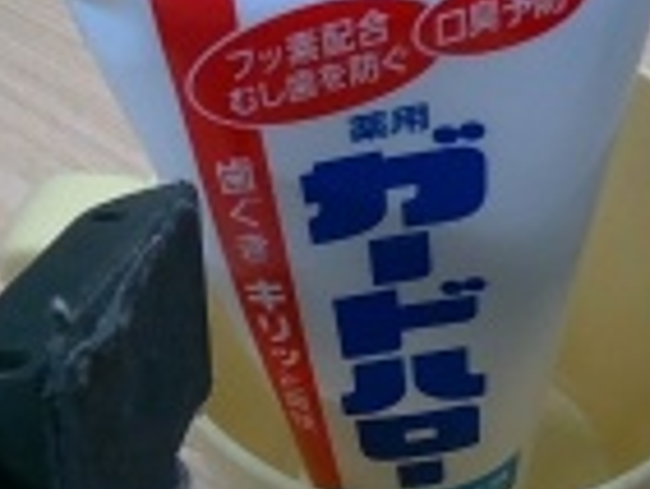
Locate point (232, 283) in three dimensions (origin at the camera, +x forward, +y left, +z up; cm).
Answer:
(10.4, 0.9, -0.4)

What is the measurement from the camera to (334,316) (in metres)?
0.12

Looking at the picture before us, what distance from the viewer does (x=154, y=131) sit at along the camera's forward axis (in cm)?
9.3

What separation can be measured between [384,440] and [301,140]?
5.6 centimetres

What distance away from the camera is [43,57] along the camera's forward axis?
318 millimetres

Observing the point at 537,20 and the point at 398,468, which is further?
the point at 398,468

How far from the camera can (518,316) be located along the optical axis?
0.12 m

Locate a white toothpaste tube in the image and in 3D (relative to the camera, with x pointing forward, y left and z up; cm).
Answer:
(394,149), at (10.3, -0.7, 1.0)

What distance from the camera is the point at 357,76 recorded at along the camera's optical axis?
95 millimetres

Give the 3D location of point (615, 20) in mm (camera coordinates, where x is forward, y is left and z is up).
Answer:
(92, -28, 21)

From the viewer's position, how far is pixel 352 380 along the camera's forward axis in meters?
0.13

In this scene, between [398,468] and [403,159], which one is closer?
[403,159]

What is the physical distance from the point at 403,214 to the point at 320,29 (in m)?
0.03

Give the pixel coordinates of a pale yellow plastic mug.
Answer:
(555, 426)

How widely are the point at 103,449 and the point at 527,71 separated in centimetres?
5.1

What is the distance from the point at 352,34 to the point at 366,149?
0.01m

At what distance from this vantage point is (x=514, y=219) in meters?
0.11

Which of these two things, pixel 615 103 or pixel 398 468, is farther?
pixel 398 468

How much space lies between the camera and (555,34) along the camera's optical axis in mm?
92
